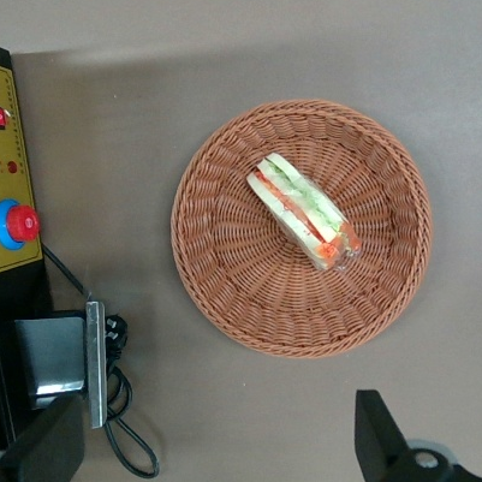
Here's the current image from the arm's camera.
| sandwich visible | 1. |
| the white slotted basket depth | Not in this picture. |
